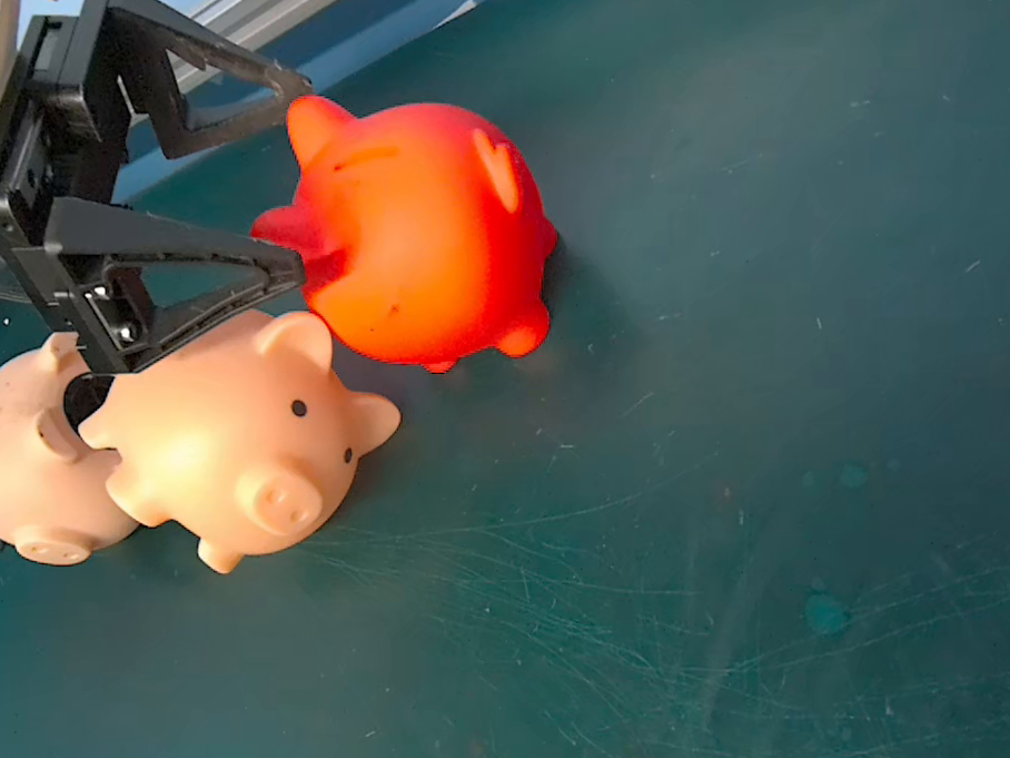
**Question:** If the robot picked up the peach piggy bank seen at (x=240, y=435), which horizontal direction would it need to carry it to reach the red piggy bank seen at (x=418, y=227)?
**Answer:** right

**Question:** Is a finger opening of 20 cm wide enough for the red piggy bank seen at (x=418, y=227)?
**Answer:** Yes.

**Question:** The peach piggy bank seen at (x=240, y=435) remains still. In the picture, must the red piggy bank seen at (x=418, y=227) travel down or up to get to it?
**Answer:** down

